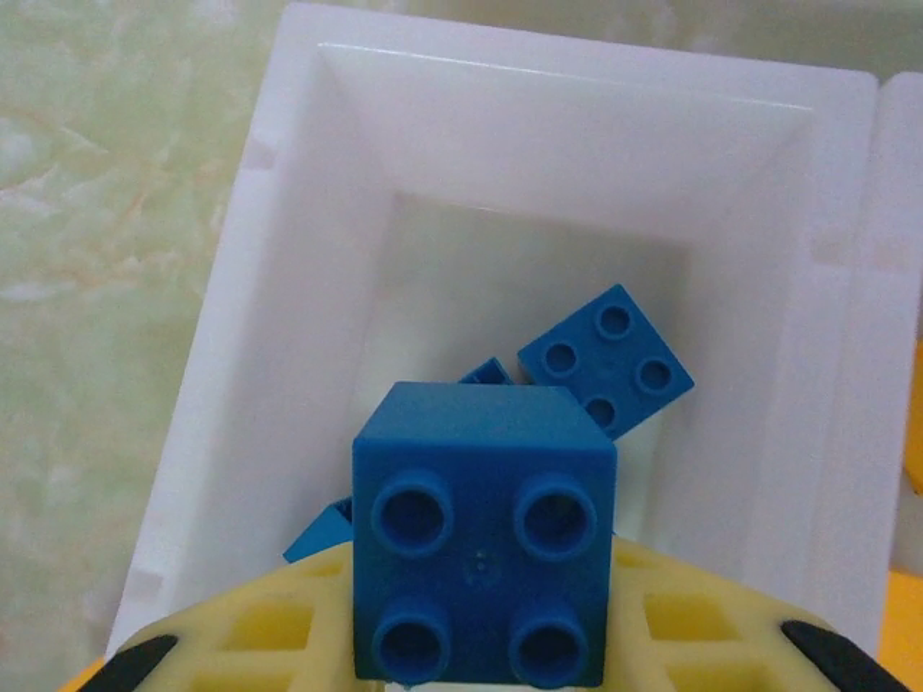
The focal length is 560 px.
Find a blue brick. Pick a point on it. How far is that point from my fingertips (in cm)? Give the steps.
Where the fingertips would meet: at (476, 566), depth ≈ 9.3 cm
Blue brick: at (485, 534), depth ≈ 6.9 cm
Forward = object depth - fingertip depth = 6.9 - 9.3 = -2.4 cm
Right of the fingertips ≈ 0.1 cm
Down from the fingertips ≈ -1.3 cm
Distance = sqrt(forward^2 + right^2 + down^2) = sqrt((-2.4)^2 + 0.1^2 + (-1.3)^2) = 2.7 cm
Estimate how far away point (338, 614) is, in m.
0.069
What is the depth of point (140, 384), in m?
0.197
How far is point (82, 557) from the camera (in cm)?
19.1
